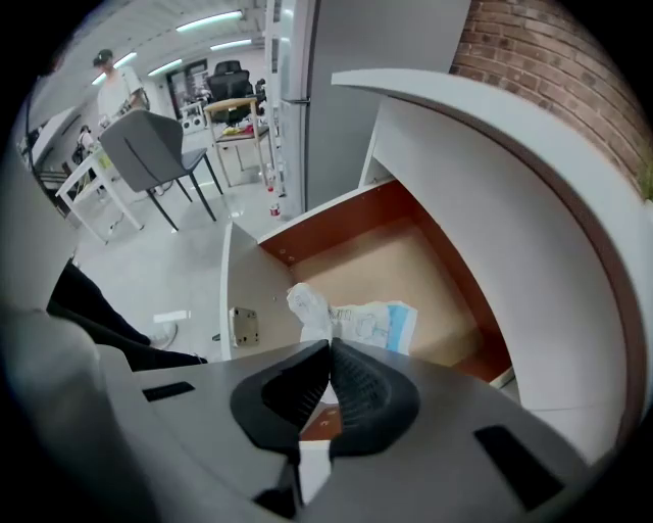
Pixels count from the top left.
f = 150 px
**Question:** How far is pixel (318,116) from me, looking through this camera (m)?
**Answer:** 0.406 metres

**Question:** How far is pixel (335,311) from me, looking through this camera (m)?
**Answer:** 0.130 metres

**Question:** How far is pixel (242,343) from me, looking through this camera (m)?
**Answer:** 0.153 metres

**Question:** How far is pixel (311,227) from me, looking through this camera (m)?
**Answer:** 0.264 metres

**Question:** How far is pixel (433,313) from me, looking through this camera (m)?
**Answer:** 0.236 metres

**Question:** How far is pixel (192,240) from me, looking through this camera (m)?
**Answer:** 0.948 metres

